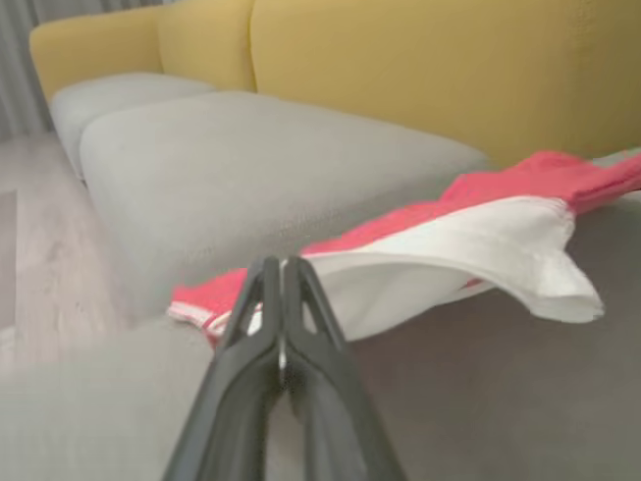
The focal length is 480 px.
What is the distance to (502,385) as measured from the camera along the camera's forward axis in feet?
0.856

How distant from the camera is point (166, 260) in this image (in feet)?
1.880

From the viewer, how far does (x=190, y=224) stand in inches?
23.47

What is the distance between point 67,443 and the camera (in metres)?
0.253

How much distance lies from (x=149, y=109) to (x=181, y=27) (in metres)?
1.019

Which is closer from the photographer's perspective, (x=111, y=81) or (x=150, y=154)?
(x=150, y=154)

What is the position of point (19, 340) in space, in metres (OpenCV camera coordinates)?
(-0.646, 0.215, 0.970)

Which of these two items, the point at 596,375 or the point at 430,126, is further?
the point at 430,126

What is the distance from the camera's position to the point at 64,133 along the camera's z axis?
1.826 meters

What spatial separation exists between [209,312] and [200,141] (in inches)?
23.30

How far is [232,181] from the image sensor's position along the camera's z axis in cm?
67.7

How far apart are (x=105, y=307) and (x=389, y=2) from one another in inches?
35.23

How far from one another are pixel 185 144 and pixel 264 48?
0.719 m

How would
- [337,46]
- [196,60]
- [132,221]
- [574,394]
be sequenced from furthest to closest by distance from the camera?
[196,60] → [337,46] → [132,221] → [574,394]

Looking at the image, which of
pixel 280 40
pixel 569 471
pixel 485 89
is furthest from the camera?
pixel 280 40

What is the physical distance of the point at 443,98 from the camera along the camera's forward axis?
0.902 m

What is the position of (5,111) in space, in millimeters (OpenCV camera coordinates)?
(-2052, -845, 2914)

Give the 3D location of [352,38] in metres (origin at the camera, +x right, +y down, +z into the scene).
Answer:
(0.072, -0.455, 1.077)

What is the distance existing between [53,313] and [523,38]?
3.549 ft

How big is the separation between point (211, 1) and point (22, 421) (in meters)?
1.824

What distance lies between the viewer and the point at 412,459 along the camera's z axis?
0.743 ft

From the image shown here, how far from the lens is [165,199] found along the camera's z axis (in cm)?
66.9

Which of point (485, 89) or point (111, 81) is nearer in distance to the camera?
point (485, 89)
